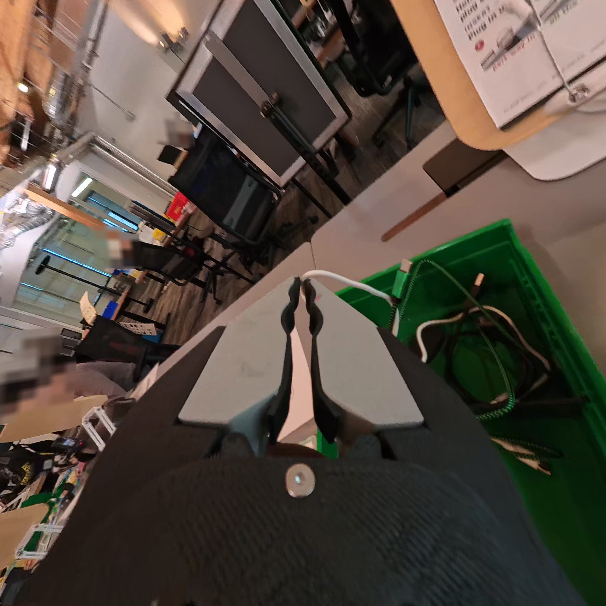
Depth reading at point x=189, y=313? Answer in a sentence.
The distance between the camera and point x=189, y=313 comes out to 3.573 meters.
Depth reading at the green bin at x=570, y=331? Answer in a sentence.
The distance between the camera and the green bin at x=570, y=331 comes out to 0.162 meters.
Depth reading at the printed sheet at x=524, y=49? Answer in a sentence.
The distance between the camera and the printed sheet at x=524, y=49 comes out to 0.210 meters.
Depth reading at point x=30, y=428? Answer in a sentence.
The distance between the camera and point x=30, y=428 comes out to 0.898 meters.
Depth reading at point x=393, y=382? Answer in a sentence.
The distance between the camera and point x=393, y=382 comes out to 0.074 meters.
